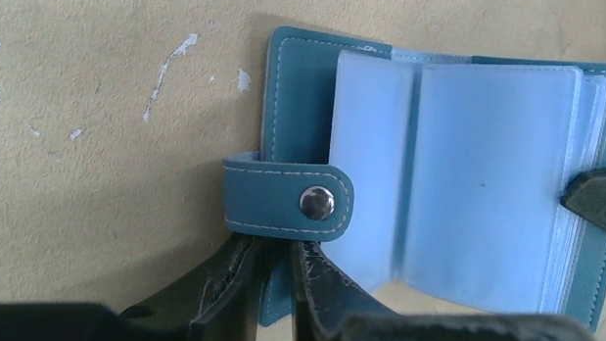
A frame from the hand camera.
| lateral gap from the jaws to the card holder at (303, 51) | 1.0 centimetres right |
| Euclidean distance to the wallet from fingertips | 6.6 centimetres |
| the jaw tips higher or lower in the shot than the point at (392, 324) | higher |
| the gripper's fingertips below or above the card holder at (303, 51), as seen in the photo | below |
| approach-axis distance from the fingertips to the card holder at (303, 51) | 3.5 centimetres |
